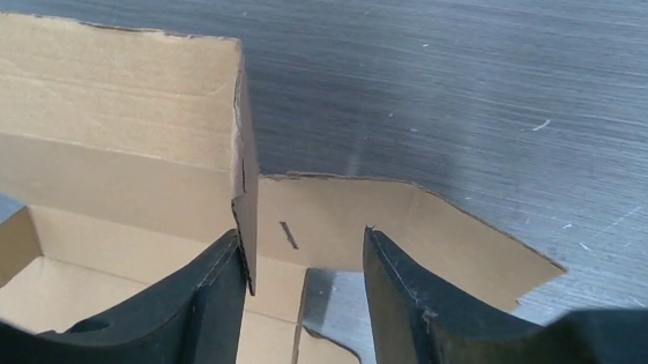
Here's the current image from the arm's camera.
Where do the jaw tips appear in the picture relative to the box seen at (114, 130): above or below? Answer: Below
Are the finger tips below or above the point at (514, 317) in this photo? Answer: Above
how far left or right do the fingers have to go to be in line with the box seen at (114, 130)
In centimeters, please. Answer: Left by 7.1 centimeters
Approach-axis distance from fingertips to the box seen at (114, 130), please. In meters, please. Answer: 0.042 meters
